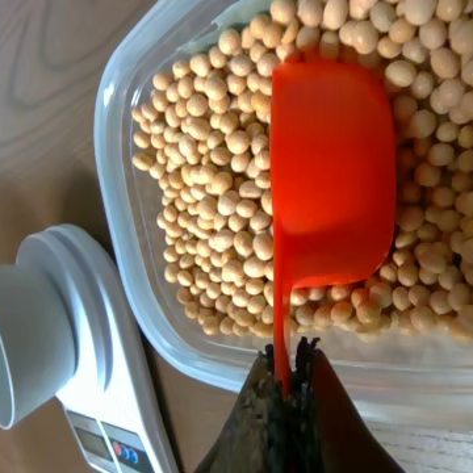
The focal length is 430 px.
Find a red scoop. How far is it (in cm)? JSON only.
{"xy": [331, 145], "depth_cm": 9.8}
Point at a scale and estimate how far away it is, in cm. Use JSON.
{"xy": [107, 394], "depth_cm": 32.1}
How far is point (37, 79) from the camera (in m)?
0.356
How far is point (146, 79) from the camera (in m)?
0.143
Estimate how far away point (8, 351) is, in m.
0.260
